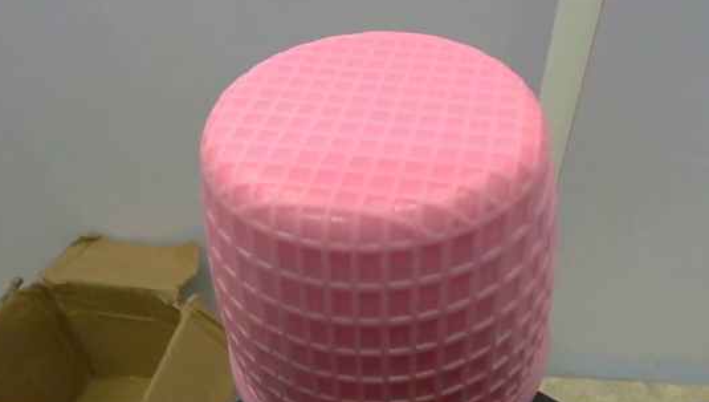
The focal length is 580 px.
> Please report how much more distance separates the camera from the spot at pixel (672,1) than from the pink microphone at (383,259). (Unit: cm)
Around 28.5 cm, I think.
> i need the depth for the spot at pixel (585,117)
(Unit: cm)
The depth is 39.2 cm.
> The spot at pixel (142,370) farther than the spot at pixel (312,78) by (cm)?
That's about 47.2 cm.
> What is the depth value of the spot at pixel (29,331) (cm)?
Roughly 48.4 cm.
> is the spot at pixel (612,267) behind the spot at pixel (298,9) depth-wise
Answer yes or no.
yes
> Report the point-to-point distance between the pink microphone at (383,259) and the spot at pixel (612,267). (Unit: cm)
Around 46.5 cm.
